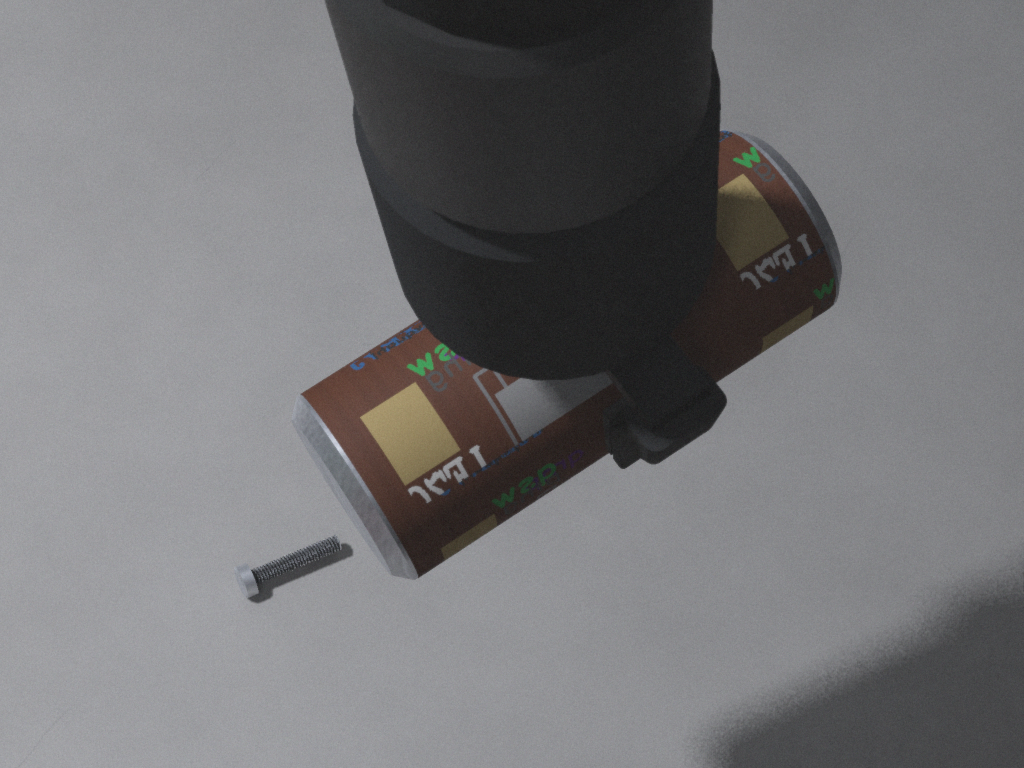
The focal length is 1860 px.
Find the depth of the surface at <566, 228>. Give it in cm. 34
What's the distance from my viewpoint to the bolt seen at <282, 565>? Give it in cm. 63
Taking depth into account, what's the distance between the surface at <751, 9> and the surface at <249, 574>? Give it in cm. 35
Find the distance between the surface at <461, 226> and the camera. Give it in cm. 34
